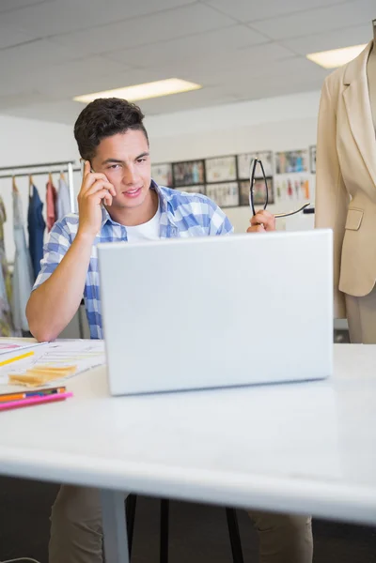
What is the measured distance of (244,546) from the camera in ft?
6.02

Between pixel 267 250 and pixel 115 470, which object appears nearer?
pixel 115 470

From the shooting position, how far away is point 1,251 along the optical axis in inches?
170

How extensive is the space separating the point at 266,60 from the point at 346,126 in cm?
407

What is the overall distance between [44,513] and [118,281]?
1616mm

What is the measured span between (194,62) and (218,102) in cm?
241

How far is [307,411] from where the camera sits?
75 centimetres

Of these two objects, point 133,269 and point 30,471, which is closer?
point 30,471

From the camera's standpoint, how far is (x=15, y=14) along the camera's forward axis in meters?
3.82

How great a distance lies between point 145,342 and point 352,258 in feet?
3.55

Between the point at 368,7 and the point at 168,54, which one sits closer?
the point at 368,7

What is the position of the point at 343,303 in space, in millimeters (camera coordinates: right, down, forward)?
(466, 66, 1889)

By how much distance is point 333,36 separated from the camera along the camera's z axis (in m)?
4.84

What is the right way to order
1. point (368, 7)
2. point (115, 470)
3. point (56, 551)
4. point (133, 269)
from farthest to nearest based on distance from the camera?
point (368, 7)
point (56, 551)
point (133, 269)
point (115, 470)

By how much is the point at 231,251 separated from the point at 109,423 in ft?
0.88

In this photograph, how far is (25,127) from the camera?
771cm

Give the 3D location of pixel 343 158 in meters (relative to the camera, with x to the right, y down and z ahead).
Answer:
(0.44, -0.35, 1.77)

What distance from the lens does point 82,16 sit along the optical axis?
389cm

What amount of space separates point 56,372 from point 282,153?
23.2 feet

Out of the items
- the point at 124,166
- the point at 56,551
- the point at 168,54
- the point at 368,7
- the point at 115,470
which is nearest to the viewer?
the point at 115,470

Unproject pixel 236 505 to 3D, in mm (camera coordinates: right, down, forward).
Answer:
(42, 195, 549)

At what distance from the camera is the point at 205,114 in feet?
26.8

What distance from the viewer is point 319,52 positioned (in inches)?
211
